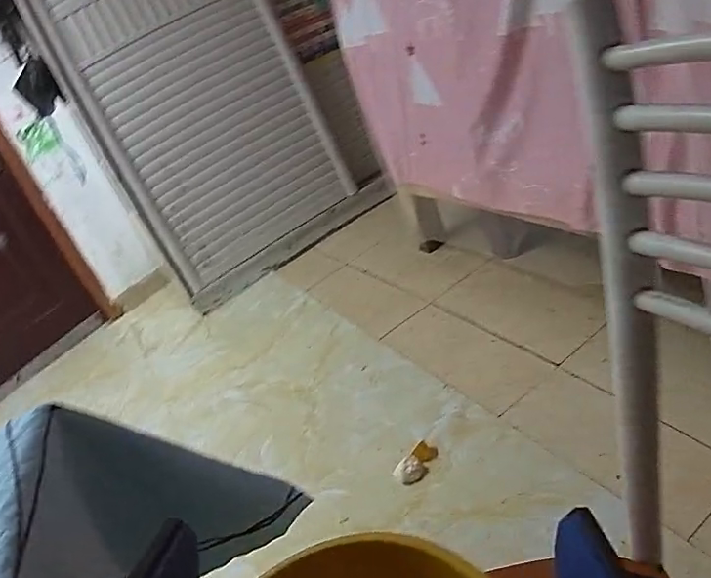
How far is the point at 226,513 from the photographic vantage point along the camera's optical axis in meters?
0.42

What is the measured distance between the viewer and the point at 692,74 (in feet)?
2.84

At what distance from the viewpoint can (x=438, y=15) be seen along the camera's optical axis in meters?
1.33

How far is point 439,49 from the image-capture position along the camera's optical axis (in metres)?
1.38

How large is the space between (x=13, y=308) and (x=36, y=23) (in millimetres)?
1335

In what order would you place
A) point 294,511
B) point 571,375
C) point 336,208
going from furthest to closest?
point 336,208 > point 571,375 > point 294,511

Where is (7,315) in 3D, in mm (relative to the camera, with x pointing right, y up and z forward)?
(-1600, -75, 2431)

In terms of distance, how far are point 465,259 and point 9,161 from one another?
1933mm

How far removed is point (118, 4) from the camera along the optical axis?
179.7 centimetres

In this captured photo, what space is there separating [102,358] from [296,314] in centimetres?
95.6

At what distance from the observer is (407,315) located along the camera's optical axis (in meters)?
1.69

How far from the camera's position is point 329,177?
236.4 cm

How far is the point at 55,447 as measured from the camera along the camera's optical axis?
322 millimetres

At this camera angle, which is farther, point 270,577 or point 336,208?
point 336,208

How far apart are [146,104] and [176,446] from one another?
1.81m

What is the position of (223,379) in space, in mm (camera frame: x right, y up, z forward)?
(-407, -272, 1799)

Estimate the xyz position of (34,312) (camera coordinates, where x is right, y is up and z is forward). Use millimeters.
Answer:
(-1480, -69, 2494)

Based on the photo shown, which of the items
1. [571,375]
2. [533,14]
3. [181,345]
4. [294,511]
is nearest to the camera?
[294,511]

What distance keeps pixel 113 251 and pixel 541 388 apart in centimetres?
207.5

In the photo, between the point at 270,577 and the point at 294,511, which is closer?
the point at 270,577

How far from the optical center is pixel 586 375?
1217 mm

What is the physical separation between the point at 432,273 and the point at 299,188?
2.459 ft
